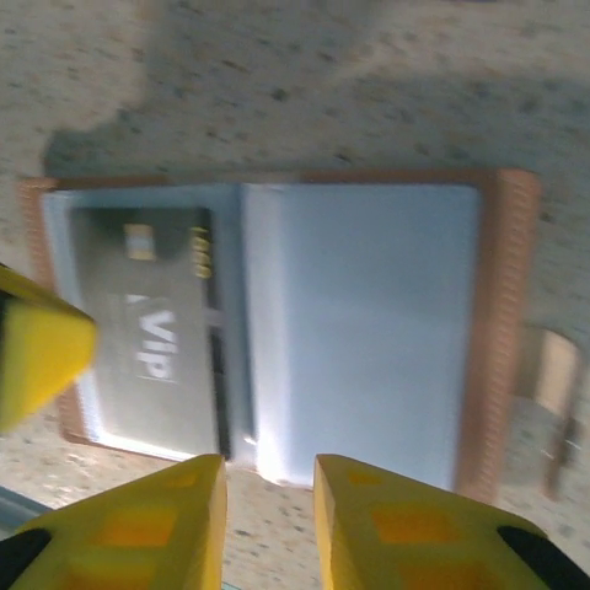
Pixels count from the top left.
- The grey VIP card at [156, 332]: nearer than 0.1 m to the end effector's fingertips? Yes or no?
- Yes
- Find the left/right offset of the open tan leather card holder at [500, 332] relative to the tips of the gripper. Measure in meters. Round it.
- Right: 0.06 m
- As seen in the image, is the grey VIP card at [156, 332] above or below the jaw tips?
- Above
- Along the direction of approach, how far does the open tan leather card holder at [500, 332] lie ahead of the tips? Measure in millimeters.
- 44 mm
